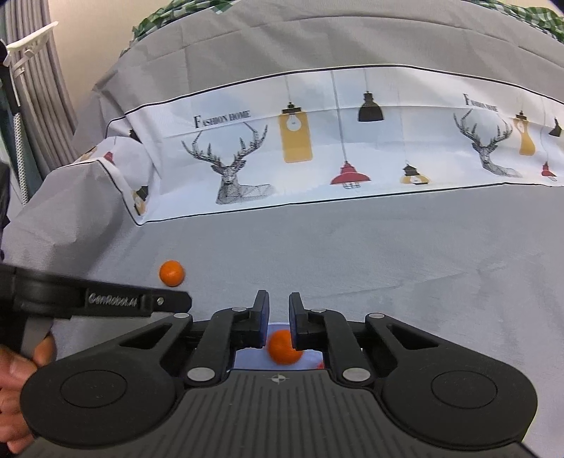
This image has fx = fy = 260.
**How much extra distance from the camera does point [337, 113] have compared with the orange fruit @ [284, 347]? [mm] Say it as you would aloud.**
Two hundred sixty-three millimetres.

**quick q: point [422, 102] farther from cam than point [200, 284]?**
Yes.

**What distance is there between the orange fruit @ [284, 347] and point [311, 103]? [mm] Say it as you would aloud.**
Four hundred seventy-six millimetres.

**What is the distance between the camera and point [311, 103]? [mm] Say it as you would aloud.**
Five hundred seven millimetres.

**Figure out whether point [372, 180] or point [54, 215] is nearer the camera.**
Point [54, 215].

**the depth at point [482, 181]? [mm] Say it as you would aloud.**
Four hundred thirty-eight millimetres.

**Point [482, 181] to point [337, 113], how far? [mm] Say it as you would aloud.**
Three hundred fifty-five millimetres.

